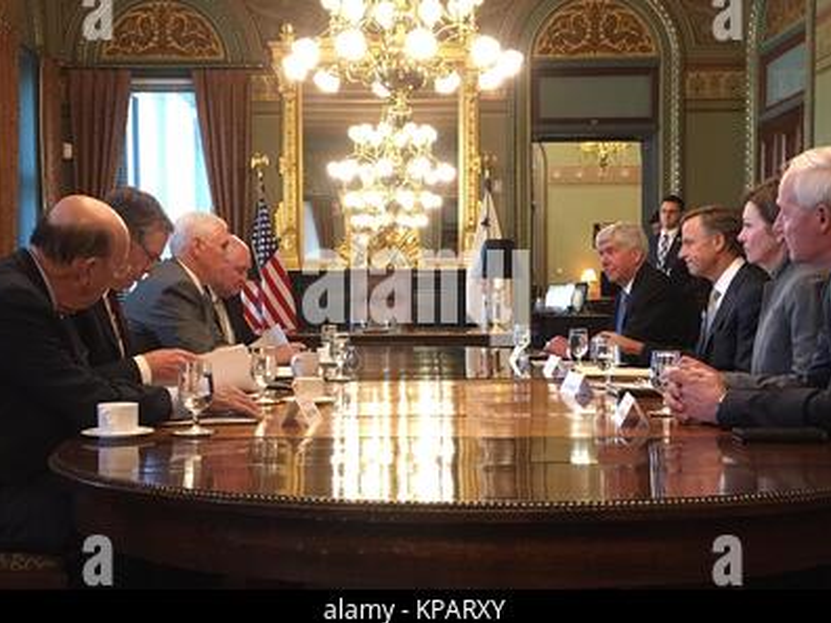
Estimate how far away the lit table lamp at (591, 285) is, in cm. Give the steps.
Opposite edges: (589, 267), (590, 299)
True span ≈ 34.7 cm
Span in the image = √((590 − 589)² + (299 − 267)²) = 32 px
Focal length ≈ 1180 px
Distance = focal length × true span / span in the image = 1180 × 34.7 / 32 = 1279.6 cm
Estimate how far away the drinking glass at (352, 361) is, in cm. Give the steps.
Opposite edges: (354, 345), (350, 378)
True span ≈ 11.7 cm
Span in the image = √((354 − 350)² + (378 − 345)²) = 33 px
Distance = focal length × true span / span in the image = 1180 × 11.7 / 33 = 418.4 cm
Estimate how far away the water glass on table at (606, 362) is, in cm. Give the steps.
Opposite edges: (593, 337), (610, 385)
True span ≈ 14.6 cm
Span in the image = √((610 − 593)² + (385 − 337)²) = 51 px
Distance = focal length × true span / span in the image = 1180 × 14.6 / 51 = 337.8 cm
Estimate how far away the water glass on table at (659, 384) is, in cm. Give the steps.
Opposite edges: (666, 350), (656, 414)
True span ≈ 15.2 cm
Span in the image = √((666 − 656)² + (414 − 350)²) = 65 px
Distance = focal length × true span / span in the image = 1180 × 15.2 / 65 = 275.9 cm
